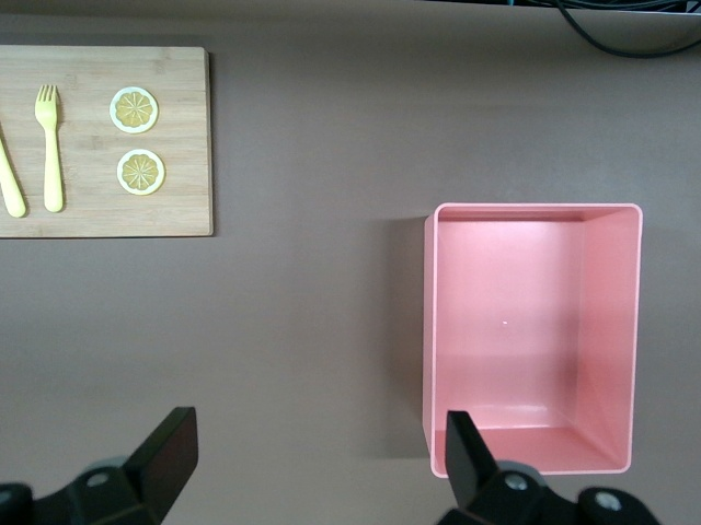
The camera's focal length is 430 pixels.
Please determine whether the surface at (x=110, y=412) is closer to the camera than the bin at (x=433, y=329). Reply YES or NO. NO
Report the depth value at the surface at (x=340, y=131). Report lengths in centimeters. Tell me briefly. The surface at (x=340, y=131) sits 56.7 centimeters from the camera.
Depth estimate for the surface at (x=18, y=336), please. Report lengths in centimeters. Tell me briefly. The surface at (x=18, y=336) lies at roughly 56.8 centimeters from the camera.
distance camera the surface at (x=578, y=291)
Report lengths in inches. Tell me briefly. From where the picture was taken, the surface at (x=578, y=291) is about 23.3 inches away.
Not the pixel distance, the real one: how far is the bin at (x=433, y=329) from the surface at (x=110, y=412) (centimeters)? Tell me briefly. As the crow flies, the bin at (x=433, y=329) to the surface at (x=110, y=412) is 45.6 centimeters.
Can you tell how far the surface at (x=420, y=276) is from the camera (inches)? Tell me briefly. The range from the camera to the surface at (x=420, y=276) is 23.0 inches.
